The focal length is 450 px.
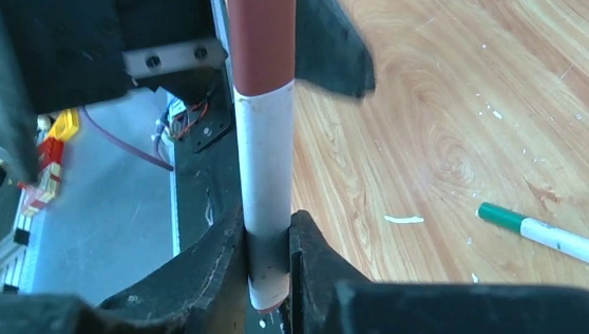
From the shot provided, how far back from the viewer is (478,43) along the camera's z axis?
383mm

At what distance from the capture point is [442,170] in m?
0.353

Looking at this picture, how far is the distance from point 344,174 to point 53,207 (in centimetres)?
60.9

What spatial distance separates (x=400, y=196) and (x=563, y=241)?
123 mm

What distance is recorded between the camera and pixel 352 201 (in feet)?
1.298

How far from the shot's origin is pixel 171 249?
0.524 meters

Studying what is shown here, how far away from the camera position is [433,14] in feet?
1.411

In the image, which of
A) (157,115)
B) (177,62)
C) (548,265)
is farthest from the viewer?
(157,115)

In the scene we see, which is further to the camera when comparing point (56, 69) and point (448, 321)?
point (56, 69)

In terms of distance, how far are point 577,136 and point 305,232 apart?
26.5 centimetres

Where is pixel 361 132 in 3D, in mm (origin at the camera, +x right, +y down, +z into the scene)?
(62, -32, 422)

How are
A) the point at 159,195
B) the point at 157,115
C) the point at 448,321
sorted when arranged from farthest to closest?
1. the point at 157,115
2. the point at 159,195
3. the point at 448,321

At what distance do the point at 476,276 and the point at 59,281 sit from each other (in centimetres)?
59.9

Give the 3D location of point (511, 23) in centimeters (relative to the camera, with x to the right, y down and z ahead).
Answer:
(17.8, -11.7, 37.0)

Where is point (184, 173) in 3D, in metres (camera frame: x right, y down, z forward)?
(-0.140, 0.009, 0.574)

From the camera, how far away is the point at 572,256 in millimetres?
272

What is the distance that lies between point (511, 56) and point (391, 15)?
5.79 inches

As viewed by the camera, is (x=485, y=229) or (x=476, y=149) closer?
(x=485, y=229)

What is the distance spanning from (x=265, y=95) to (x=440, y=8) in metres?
0.390

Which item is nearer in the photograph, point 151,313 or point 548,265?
point 151,313

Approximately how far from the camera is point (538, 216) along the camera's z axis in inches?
11.65

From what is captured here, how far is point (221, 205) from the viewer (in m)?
0.500

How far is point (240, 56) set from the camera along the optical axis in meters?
0.084
